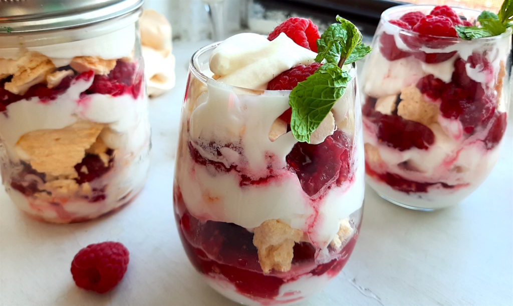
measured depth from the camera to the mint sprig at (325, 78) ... 0.23 m
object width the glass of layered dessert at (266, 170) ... 0.08 m
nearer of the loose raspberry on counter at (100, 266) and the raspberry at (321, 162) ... the raspberry
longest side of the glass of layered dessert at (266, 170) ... 0.11 m
